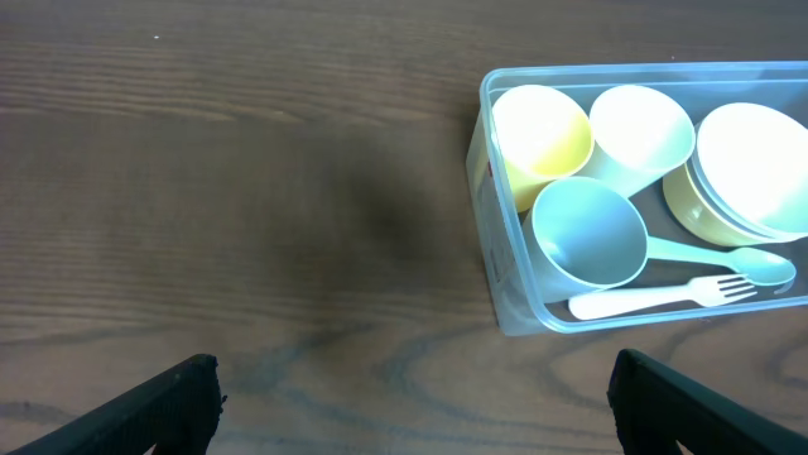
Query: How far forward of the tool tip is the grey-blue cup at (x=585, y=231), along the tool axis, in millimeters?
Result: 206 mm
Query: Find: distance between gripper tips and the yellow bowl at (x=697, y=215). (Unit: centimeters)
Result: 33.2 cm
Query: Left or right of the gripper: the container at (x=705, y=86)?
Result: Right
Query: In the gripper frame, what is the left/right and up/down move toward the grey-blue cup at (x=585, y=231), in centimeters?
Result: Right by 13.4 cm / down by 6.6 cm
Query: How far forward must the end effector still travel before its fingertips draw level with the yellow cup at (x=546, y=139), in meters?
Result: 0.252 m
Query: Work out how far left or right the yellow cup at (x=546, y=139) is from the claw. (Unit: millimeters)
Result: Right by 110 mm
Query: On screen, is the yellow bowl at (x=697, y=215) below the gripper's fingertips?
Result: No
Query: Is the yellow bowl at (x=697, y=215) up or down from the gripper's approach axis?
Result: Down
